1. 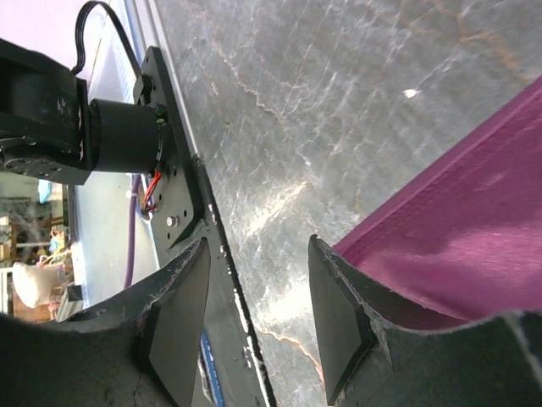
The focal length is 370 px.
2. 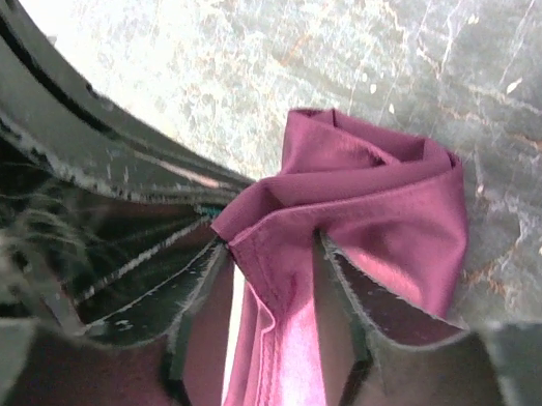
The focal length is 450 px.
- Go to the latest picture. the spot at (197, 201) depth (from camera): 5.2 inches.
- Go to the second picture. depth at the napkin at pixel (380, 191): 5.5 inches.
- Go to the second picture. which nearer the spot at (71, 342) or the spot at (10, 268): The spot at (71, 342).
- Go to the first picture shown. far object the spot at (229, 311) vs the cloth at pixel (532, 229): The spot at (229, 311).
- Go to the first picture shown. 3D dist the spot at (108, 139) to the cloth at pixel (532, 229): 11.2 inches.
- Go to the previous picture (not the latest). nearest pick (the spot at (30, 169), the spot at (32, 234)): The spot at (30, 169).
